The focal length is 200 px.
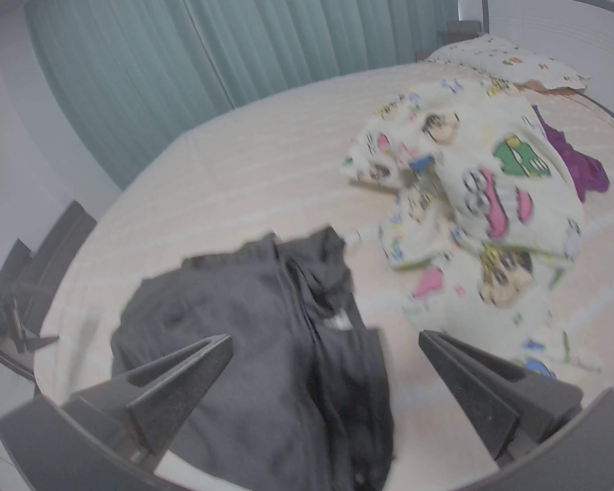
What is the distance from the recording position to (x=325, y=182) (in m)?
0.296

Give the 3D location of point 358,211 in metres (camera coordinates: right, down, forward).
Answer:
(0.062, -0.041, 0.241)

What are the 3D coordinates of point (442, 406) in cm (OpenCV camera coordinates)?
(9.2, 11.5, 10.4)

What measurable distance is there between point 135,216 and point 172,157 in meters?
0.411

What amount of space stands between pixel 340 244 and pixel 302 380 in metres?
0.130

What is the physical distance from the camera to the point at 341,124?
415mm

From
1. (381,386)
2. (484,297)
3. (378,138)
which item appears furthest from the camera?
(378,138)

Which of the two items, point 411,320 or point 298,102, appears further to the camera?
point 298,102

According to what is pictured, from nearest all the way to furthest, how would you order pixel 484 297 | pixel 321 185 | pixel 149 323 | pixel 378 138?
pixel 484 297 < pixel 149 323 < pixel 378 138 < pixel 321 185

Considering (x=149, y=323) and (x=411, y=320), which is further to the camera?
(x=149, y=323)

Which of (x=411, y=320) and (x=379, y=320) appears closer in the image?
(x=411, y=320)

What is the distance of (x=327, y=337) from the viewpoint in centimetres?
15.8

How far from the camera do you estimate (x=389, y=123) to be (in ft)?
0.824

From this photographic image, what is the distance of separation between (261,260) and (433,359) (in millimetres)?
177

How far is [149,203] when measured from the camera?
506mm

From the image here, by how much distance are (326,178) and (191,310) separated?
252mm

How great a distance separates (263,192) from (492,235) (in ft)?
1.020

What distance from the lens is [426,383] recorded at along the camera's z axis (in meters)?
0.118

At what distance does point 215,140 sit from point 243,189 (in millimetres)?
472

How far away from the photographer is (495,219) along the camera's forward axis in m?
0.095

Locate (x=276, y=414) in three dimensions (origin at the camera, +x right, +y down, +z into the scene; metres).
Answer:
(-0.024, 0.122, 0.123)

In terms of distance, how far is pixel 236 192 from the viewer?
1.182 feet

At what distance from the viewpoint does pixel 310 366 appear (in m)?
0.144
